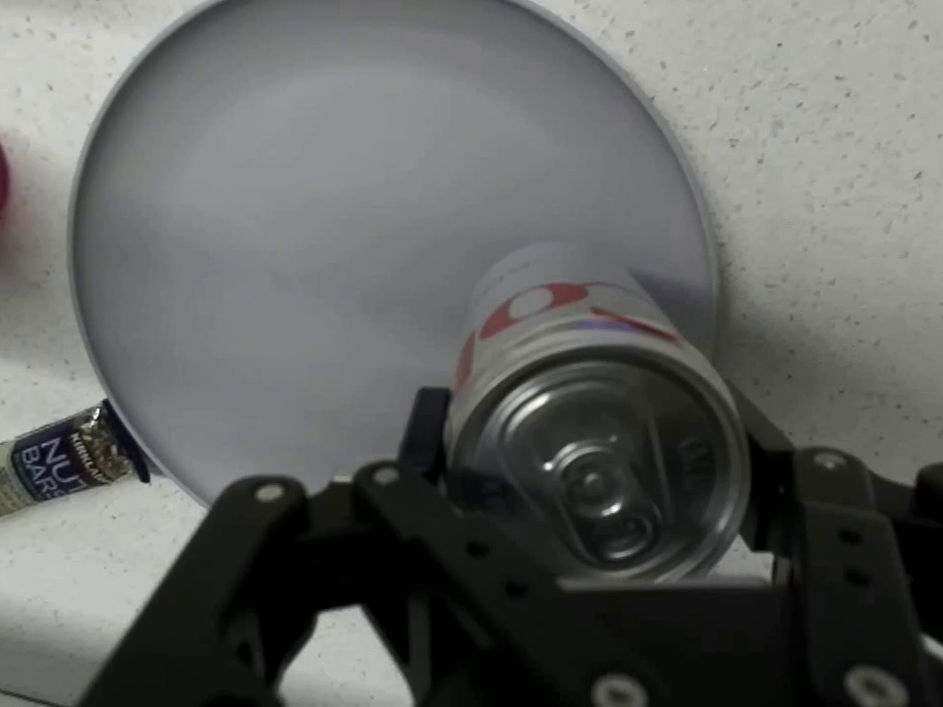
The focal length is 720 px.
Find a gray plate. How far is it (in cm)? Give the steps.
Pixel: (344, 143)
Endpoints: (77, 311), (650, 110)
Size in the image = √((650 - 77)² + (311 - 110)²) = 607 px
Physical size ≈ 24.6 cm
Distance from the camera = focal length × physical size / size in the image = 720 × 24.6 / 607 = 29.2 cm
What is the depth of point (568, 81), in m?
0.251
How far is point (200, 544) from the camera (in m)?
0.103
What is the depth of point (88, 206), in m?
0.291
